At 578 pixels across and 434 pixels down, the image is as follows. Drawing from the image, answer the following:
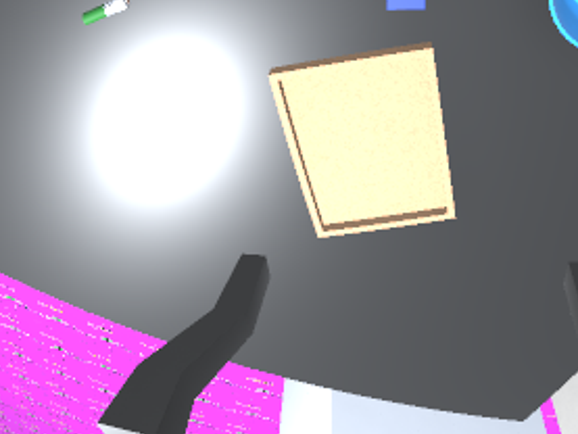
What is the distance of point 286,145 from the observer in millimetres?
469

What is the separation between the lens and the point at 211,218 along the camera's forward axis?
53.4 centimetres

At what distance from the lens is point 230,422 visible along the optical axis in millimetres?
2359

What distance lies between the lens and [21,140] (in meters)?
0.513

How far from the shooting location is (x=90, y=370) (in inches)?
88.92

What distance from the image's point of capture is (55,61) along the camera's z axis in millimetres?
451

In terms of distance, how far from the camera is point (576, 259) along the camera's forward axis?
1.688ft
